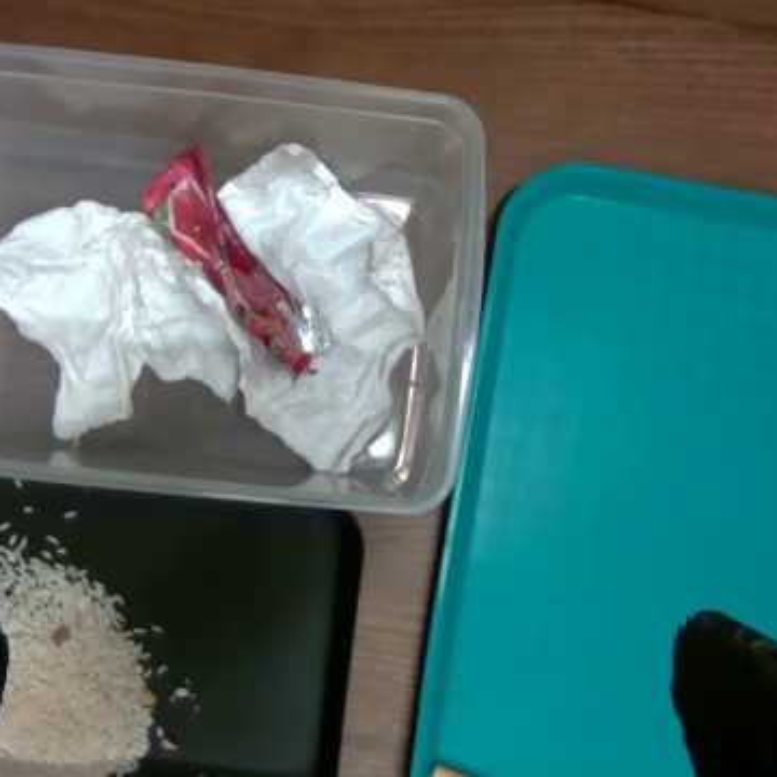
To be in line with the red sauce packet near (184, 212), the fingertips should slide 8.2 cm to the left.
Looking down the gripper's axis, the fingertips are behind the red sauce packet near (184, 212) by 29.6 cm.
